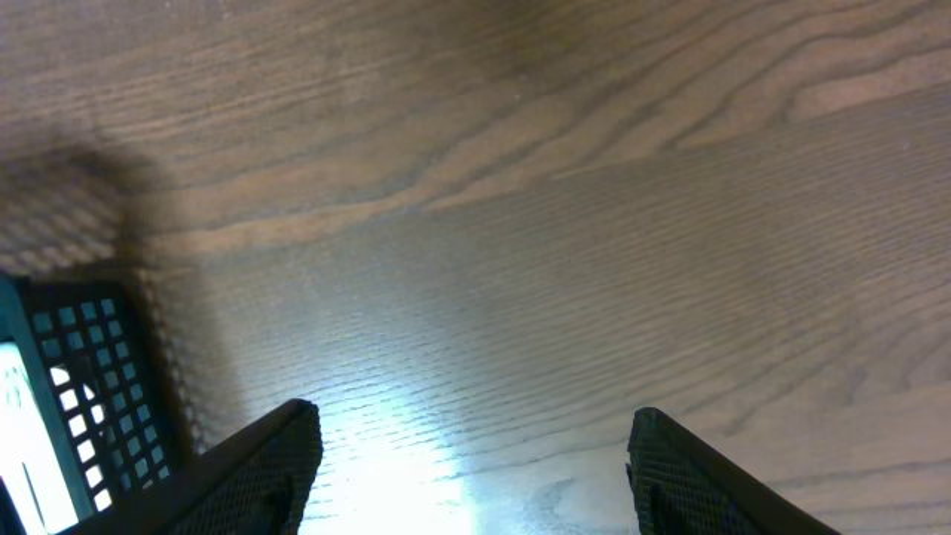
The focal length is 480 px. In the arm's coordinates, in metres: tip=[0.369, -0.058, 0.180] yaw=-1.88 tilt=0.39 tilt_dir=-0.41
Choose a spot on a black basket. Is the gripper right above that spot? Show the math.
Black basket: pixel (70, 326)
Spot straight below the gripper: (459, 310)
Gap right in the image ≈ -0.184 m
Gap up in the image ≈ -0.001 m
Image right, in the arm's axes = (cos(yaw), sin(yaw)) = (cos(-1.88), sin(-1.88)) = (-0.304, -0.953)
Image up, in the arm's axes = (-sin(yaw), cos(yaw)) = (0.953, -0.304)
Move = gap right × image right + gap up × image up = -0.184 × (-0.304, -0.953) + (-0.001) × (0.953, -0.304) = (0.055, 0.176) m
Target = tip + move = (0.369, -0.058) + (0.055, 0.176) = (0.424, 0.118) m
Length of the move = √(0.055² + 0.176²) = 0.184 m
Lined up (within 0.02 m)? 0.184 ≥ 0.02, so no
